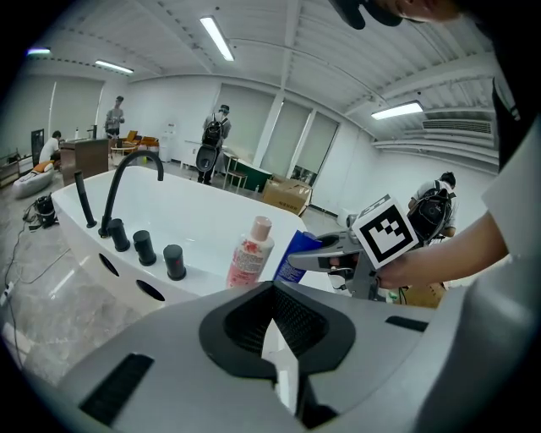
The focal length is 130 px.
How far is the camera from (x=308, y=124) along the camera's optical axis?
2.936m

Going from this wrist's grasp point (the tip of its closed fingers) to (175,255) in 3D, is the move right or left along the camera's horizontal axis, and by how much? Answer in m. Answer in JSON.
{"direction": "left", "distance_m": 0.208}

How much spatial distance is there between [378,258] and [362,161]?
14.288ft

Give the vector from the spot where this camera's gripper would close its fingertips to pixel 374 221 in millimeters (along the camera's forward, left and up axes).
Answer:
(15, -112, 48)

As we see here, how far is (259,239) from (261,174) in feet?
9.693

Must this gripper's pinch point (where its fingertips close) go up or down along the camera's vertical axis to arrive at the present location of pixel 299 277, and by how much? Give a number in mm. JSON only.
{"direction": "down", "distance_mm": 59}

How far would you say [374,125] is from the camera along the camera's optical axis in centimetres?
238.5

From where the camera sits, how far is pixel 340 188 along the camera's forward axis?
11.683ft

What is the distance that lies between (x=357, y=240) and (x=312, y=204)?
390.2cm

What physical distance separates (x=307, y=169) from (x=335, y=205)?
4.710 feet

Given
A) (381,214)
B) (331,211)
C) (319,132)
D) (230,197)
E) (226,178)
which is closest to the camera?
(381,214)

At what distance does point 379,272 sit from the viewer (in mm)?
145

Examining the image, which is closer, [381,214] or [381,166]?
[381,214]

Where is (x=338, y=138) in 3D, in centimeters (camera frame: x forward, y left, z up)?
(297.8, -189.2, 221.4)

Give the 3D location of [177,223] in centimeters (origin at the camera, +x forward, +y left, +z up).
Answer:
(88.2, 74.2, -4.9)

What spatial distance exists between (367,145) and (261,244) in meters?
4.521

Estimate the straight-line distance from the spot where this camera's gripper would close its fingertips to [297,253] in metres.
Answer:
0.113

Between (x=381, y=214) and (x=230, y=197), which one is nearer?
(x=381, y=214)

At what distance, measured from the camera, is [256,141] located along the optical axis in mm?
3235

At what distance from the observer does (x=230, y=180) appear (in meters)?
3.043

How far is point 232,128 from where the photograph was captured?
10.067 feet

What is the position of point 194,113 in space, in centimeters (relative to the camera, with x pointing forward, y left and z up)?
(272.4, 216.0, 296.8)

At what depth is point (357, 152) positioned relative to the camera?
3072 millimetres

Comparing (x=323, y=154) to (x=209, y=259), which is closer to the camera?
(x=209, y=259)

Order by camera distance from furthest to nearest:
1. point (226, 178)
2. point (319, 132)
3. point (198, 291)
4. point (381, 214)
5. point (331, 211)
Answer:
point (331, 211) > point (319, 132) > point (226, 178) > point (198, 291) > point (381, 214)

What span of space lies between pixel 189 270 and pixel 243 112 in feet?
13.171

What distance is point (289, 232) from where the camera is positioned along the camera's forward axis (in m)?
0.899
